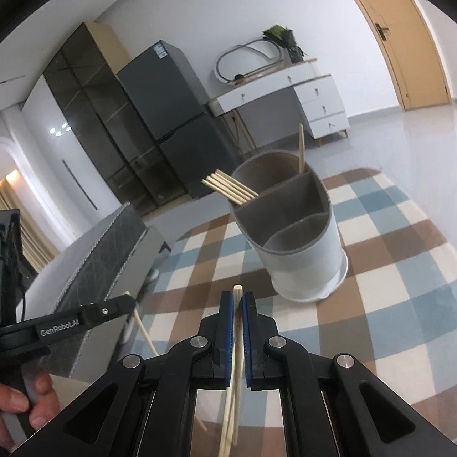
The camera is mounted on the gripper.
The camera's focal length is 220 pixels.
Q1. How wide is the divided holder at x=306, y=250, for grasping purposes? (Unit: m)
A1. I'd put it at 0.101 m.

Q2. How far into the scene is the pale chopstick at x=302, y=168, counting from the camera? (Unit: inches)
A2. 9.9 in or so.

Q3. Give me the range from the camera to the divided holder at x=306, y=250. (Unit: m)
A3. Around 0.220 m.

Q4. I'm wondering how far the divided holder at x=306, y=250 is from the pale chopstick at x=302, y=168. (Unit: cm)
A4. The distance is about 10.4 cm.

